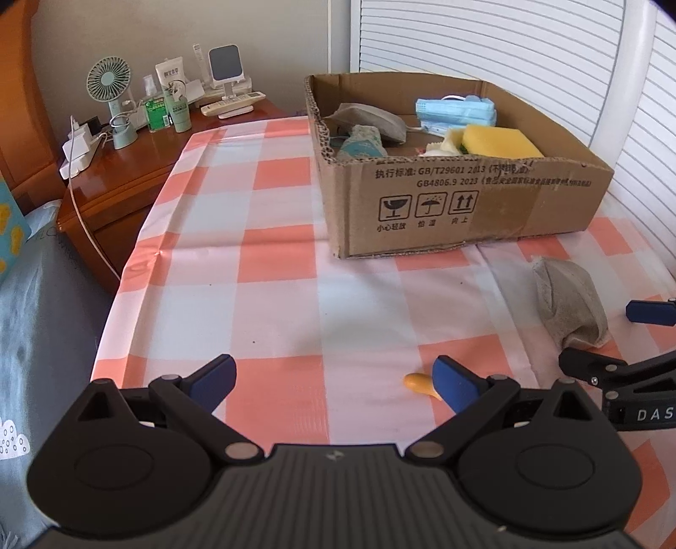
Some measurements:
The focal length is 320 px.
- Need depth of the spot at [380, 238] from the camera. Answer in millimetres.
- 206 mm
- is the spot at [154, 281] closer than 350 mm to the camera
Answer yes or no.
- yes
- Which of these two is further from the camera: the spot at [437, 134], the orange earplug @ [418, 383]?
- the spot at [437, 134]
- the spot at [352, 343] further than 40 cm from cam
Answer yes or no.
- no
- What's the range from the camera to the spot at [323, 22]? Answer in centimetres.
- 69.5 cm
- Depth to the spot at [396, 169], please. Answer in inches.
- 6.5 in
